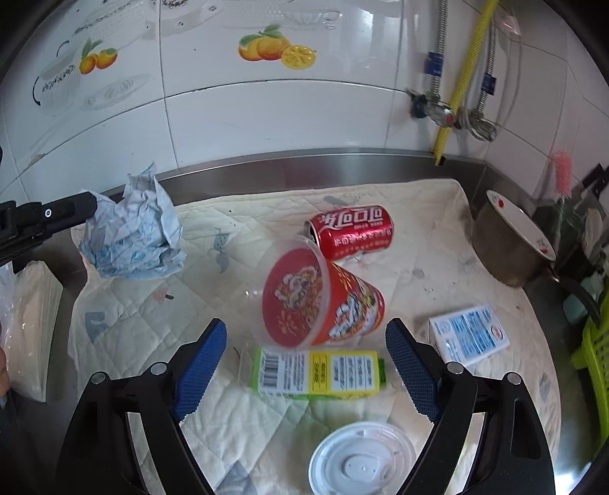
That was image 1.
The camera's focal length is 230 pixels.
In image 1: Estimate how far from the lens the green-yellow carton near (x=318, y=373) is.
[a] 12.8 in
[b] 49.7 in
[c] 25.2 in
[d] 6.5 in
d

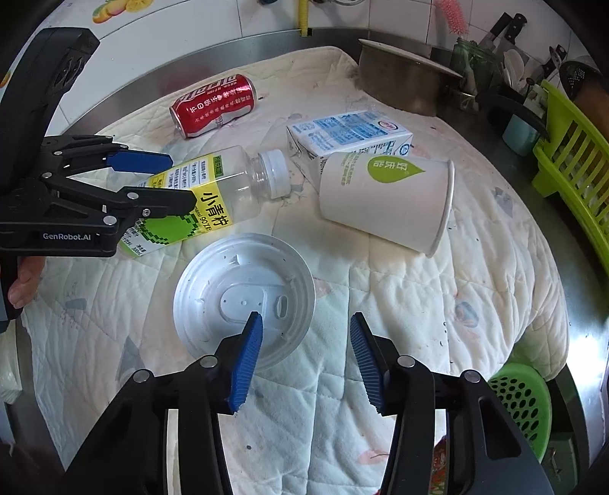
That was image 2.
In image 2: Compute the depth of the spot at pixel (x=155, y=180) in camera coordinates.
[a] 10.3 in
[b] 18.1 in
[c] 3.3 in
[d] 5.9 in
d

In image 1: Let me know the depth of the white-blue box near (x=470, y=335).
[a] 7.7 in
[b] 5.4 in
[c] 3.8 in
a

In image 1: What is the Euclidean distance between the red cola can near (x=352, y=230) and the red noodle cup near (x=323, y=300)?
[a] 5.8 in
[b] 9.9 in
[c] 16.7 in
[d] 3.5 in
a

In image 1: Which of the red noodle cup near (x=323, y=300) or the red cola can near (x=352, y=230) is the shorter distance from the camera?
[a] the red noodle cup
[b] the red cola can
a

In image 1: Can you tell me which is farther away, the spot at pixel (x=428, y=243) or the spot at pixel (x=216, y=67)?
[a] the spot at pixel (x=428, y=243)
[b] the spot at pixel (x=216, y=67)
a

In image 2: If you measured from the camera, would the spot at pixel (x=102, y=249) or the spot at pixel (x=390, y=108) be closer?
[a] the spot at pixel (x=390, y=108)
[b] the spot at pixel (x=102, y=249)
b

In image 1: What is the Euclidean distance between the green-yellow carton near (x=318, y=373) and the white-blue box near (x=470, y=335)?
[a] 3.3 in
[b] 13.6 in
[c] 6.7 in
c

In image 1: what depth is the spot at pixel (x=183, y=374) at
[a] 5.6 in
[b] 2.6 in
b

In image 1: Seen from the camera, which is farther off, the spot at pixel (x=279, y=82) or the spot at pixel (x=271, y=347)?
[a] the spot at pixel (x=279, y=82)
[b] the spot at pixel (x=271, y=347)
a

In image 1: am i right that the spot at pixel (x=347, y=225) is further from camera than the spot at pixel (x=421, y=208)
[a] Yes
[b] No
b

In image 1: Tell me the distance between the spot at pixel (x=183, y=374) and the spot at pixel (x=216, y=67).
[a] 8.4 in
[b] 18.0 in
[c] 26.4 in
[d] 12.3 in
d

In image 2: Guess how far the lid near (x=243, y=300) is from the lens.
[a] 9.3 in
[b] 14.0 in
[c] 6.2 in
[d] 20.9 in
c

